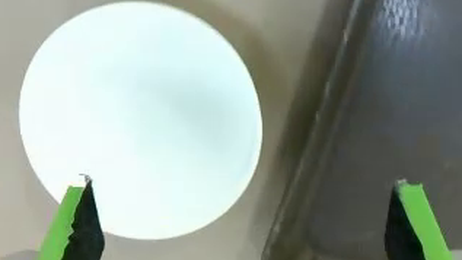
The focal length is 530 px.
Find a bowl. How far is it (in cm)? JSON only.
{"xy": [140, 116], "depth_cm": 23.1}
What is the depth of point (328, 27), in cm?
27.0
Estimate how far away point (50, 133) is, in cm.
23.2
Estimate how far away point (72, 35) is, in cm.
22.2
